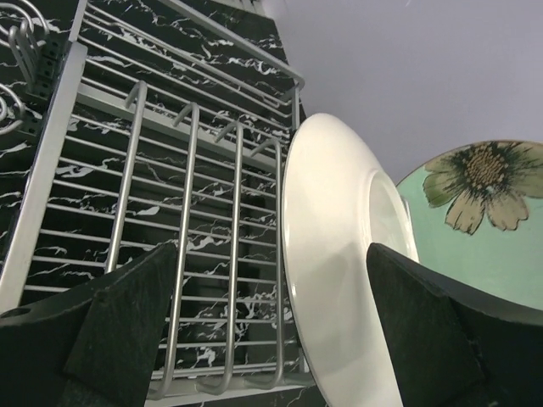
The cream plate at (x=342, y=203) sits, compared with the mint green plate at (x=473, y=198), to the left in the photo.
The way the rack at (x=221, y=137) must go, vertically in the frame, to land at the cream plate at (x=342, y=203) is down.
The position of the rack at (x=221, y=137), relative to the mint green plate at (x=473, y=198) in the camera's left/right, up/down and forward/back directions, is 23.5 centimeters left, 9.4 centimeters up and 22.1 centimeters forward.
